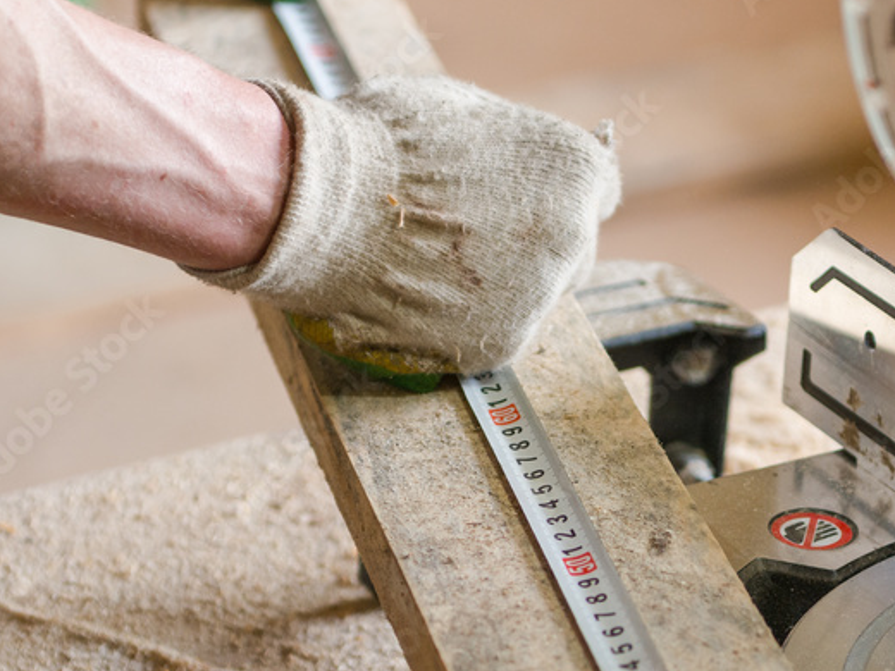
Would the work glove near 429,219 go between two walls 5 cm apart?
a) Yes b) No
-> b
